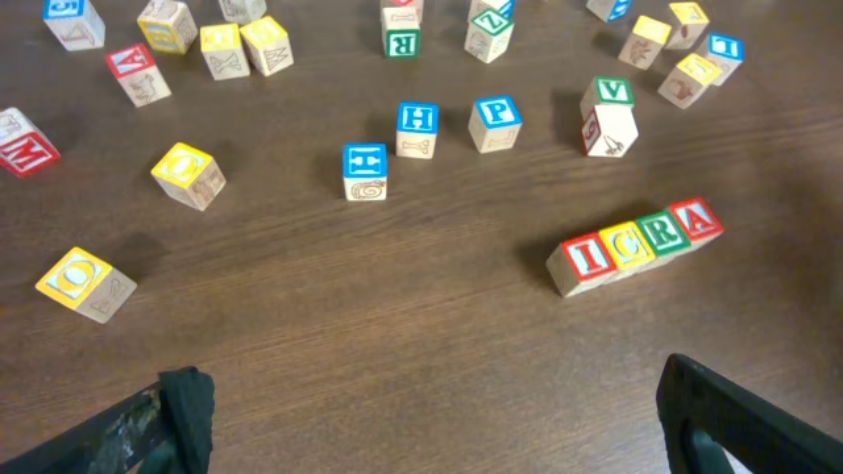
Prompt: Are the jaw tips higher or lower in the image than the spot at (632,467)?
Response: In the image, the jaw tips appear higher than the spot at (632,467).

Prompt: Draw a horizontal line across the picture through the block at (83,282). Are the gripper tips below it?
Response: Yes.

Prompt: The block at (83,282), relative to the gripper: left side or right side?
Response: My answer: left.

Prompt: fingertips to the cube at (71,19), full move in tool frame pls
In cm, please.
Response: Go 29.1 cm to the left, 8.1 cm up and 32.4 cm forward.

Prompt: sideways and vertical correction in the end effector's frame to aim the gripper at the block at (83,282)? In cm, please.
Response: The sideways and vertical offset from the gripper's axis to the block at (83,282) is 19.7 cm to the left and 6.0 cm down.

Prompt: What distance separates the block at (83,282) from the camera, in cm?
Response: 24.7 cm, roughly.

